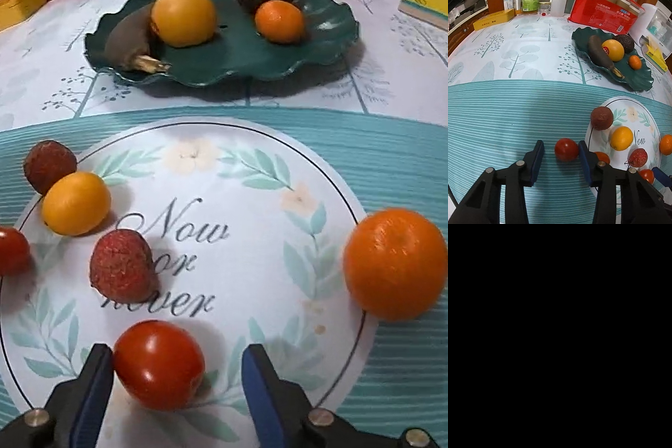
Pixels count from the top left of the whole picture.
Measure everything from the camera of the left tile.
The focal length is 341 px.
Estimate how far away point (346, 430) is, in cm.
6.8
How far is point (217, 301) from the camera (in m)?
0.147
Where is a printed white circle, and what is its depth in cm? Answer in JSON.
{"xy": [287, 170], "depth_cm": 17.2}
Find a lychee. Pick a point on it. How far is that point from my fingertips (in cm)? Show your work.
Where the fingertips would meet: pixel (180, 356), depth ~ 12.9 cm
Lychee: pixel (120, 266), depth ~ 13.5 cm
Ahead = object depth - fingertip depth = 13.5 - 12.9 = 0.6 cm
Right of the fingertips ~ -2.4 cm
Down from the fingertips ~ -3.5 cm
Distance = sqrt(ahead**2 + right**2 + down**2) = sqrt(0.6**2 + (-2.4)**2 + (-3.5)**2) = 4.3 cm
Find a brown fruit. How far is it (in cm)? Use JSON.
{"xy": [49, 166], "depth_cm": 17.8}
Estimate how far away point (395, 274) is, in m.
0.103
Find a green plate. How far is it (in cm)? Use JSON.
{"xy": [320, 42], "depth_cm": 20.8}
